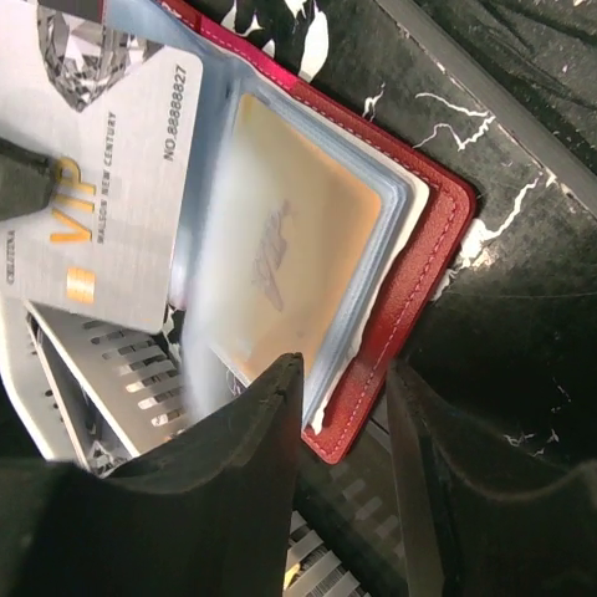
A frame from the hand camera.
**With x set to the grey-silver VIP card at pixel column 95, row 90's center column, would img[:, :x] contain the gold VIP card at pixel column 292, row 205's center?**
no

**In pixel coordinates with the origin at the top-left and y increasing downward, which has the smaller y value: the grey-silver VIP card at pixel column 95, row 90 or the gold VIP card at pixel column 292, row 205?**
the grey-silver VIP card

**If you spun the picture half a turn, which of the grey-silver VIP card at pixel column 95, row 90 or the gold VIP card at pixel column 292, row 205 would sit lower in the frame?**
the grey-silver VIP card

**To bring the grey-silver VIP card at pixel column 95, row 90 and the gripper together by moving only the grey-silver VIP card at pixel column 95, row 90, which way should it go in the camera view: right or left?**
right

